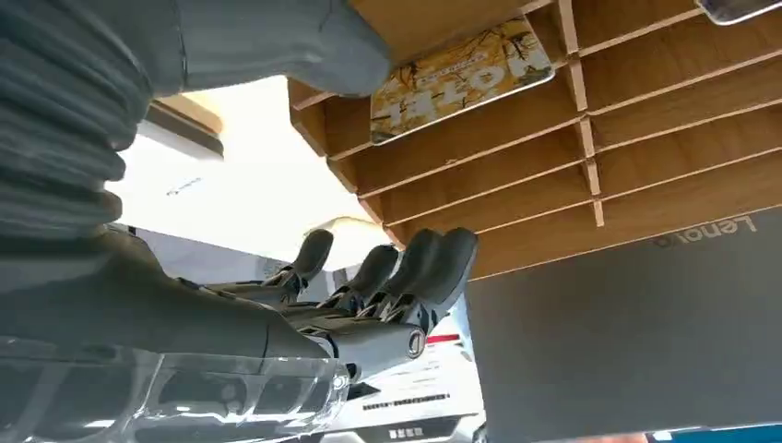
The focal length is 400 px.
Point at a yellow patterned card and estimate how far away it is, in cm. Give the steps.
Position in the image: (495, 65)
Edge pixels: (372, 110), (542, 45)
Span in the image = √((542 − 372)² + (110 − 45)²) = 182 px
Actual span ≈ 5.4 cm
Distance = focal length × actual span ÷ span in the image = 400 × 5.4 ÷ 182 = 11.9 cm
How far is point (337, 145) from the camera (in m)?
0.17
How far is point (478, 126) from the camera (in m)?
0.17
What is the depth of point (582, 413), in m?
0.26
